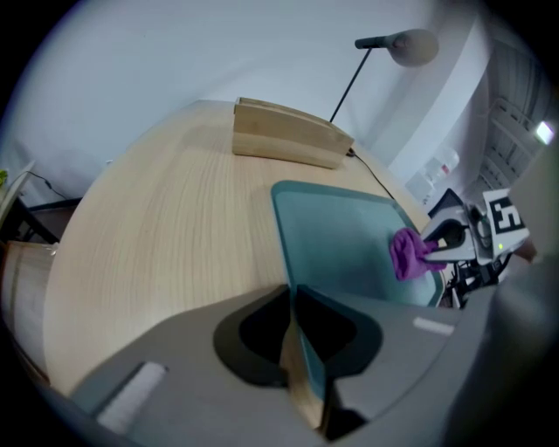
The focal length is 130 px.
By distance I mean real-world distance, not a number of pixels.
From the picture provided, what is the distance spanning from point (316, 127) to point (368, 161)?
42.7cm

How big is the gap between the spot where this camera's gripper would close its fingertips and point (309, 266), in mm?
26

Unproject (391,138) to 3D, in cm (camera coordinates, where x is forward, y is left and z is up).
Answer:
(72.0, -83.6, 63.4)

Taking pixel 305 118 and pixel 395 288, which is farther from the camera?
pixel 305 118

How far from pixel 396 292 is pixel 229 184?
0.26m

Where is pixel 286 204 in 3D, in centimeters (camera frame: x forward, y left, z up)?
(16.7, -0.6, 2.2)

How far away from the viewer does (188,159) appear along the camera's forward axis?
0.550 ft

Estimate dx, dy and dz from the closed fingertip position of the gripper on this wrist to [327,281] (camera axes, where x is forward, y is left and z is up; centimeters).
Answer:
(2.0, -4.2, -1.1)

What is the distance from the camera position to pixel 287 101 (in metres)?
0.57

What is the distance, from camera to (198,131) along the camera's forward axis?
232 mm

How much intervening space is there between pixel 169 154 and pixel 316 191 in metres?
0.25

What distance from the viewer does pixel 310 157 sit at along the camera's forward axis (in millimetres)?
243

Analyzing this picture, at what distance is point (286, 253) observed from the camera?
126mm

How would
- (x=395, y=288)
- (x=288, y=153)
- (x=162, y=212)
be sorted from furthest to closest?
1. (x=288, y=153)
2. (x=395, y=288)
3. (x=162, y=212)

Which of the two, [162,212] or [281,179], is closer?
[162,212]

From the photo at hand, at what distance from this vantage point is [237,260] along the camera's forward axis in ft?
0.36

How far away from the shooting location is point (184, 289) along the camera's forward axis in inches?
3.24

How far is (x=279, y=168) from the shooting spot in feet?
0.71

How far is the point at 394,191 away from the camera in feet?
1.22

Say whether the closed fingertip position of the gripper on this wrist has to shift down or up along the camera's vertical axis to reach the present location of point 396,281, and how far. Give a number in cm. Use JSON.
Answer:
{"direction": "down", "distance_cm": 3.1}

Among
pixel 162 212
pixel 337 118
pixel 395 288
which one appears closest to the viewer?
pixel 162 212

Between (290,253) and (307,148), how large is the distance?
198mm

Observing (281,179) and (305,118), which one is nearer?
(281,179)

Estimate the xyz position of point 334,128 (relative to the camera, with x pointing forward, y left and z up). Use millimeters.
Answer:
(260, -127, 220)

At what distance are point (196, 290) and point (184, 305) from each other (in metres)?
0.01

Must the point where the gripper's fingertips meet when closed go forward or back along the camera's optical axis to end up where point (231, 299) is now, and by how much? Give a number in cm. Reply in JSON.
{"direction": "back", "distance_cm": 1.9}

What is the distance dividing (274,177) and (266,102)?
18.7cm
